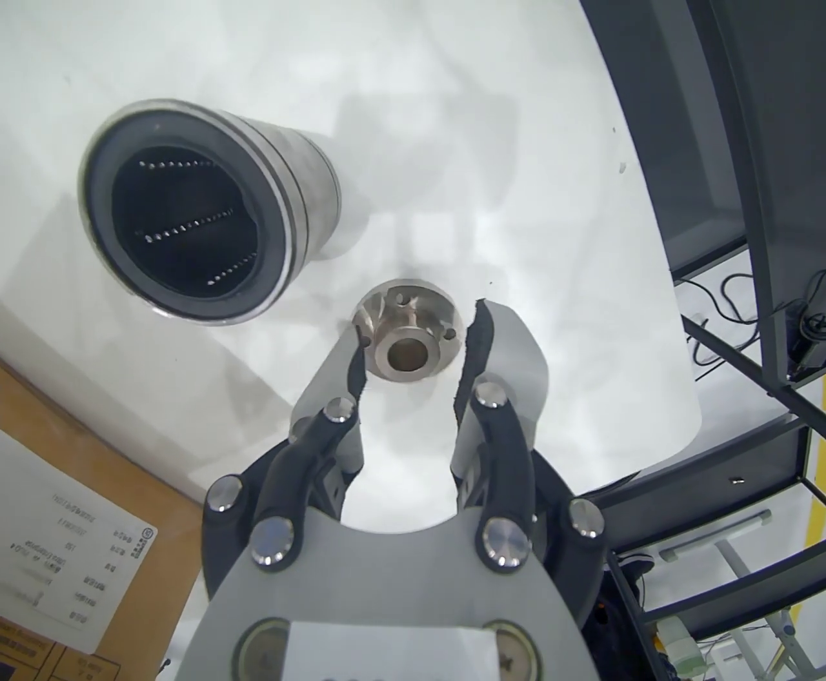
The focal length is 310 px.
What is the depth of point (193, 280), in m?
0.081
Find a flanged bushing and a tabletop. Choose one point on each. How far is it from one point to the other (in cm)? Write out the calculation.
Flanged bushing: pixel (407, 322), depth ≈ 12.4 cm
Tabletop: pixel (483, 128), depth ≈ 11.5 cm
Offset in the image plane ≈ 8.1 cm
Depth offset = 12.4 − 11.5 = 0.9 cm
Straight-line distance = √(offset in the image plane² + depth offset²) = √(8.1² + 0.9²) = 8.1 cm
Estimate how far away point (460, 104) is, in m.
0.112
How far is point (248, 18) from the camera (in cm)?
9.9
